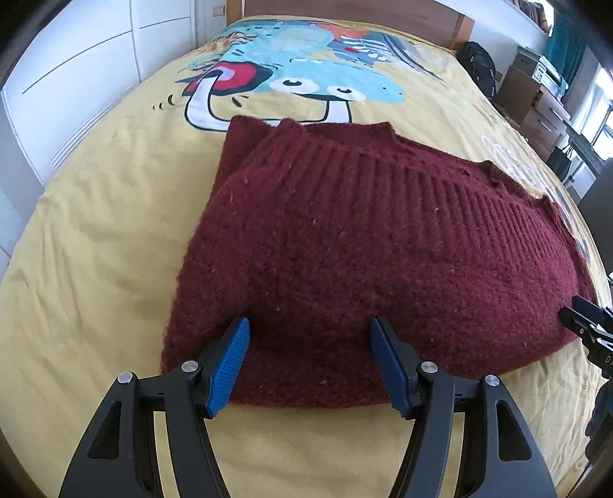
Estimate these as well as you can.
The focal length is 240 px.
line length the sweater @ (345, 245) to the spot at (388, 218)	3.8 cm
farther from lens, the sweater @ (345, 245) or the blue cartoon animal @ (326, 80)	the blue cartoon animal
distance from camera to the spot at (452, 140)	30.3 cm
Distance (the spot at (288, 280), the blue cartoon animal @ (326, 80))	44.6 cm
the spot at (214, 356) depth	7.7 cm
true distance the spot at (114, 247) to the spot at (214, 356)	17.4 cm
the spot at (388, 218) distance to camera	14.4 cm
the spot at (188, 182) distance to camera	20.4 cm
